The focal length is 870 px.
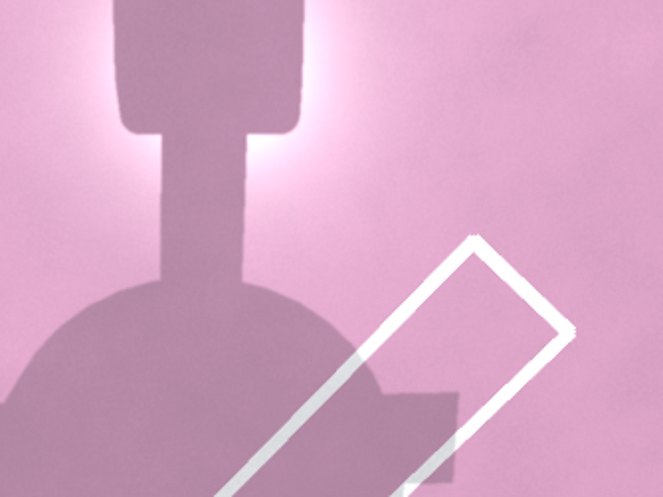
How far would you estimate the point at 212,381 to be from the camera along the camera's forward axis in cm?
20.3

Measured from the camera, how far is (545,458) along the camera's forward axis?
0.22 metres

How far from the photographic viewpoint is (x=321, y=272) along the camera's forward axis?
0.660ft

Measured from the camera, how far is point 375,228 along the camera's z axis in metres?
0.20

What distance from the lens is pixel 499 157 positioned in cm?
20.1

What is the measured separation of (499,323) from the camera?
209 mm
